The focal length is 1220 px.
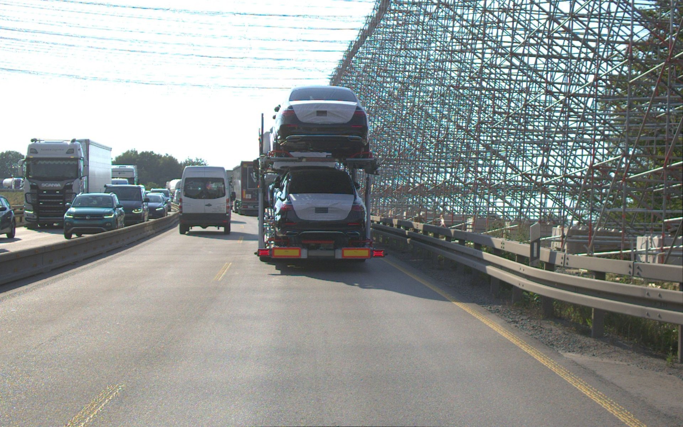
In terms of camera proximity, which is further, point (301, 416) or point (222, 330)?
point (222, 330)

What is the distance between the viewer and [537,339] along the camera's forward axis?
43.5ft

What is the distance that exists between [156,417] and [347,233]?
15.4 metres

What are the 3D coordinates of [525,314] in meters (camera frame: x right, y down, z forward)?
(2.46, 1.38, 16.05)

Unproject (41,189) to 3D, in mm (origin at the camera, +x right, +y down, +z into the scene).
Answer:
(-12817, -826, 52470)

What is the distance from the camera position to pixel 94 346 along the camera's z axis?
12.2 meters

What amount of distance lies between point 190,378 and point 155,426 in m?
2.08

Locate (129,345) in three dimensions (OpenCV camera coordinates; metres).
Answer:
(-2.11, 1.36, 12.28)

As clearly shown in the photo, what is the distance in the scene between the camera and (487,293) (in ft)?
64.4

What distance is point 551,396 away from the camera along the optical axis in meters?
9.43

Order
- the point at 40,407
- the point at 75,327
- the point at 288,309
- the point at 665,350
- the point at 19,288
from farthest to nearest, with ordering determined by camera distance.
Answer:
the point at 19,288
the point at 288,309
the point at 75,327
the point at 665,350
the point at 40,407

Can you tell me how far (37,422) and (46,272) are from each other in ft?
47.0

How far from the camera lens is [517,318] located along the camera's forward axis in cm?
1553

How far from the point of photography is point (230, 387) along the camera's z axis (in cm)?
978

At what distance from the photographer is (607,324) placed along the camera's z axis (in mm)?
13505

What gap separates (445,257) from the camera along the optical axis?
27554 mm

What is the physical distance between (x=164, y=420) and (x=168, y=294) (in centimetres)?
1016

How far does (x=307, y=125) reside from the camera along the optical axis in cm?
2342

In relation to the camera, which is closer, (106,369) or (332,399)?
(332,399)

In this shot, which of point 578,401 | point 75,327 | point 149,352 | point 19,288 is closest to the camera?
point 578,401

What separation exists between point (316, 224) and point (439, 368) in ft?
47.6

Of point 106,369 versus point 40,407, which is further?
point 106,369

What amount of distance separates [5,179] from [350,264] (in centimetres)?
1299
